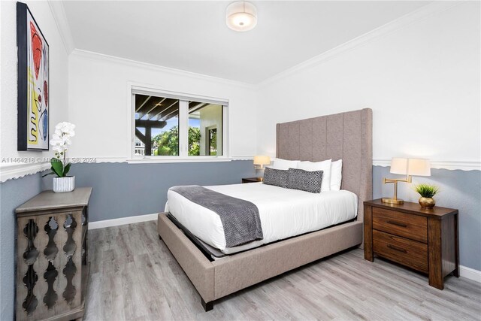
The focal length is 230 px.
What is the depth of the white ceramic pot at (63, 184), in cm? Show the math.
Edge pixels: (52, 184), (75, 184)
Actual size ≈ 19.6 cm
Size in pixels = 75 - 52 = 23 px
Distance from the camera = focal length * actual size / size in pixels = 230 * 19.6 / 23 = 196.0 cm
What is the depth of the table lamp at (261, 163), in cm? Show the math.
Edge pixels: (253, 161), (270, 161)
Actual size ≈ 33.8 cm
Size in pixels = 270 - 253 = 17 px
Distance from the camera = focal length * actual size / size in pixels = 230 * 33.8 / 17 = 457.3 cm
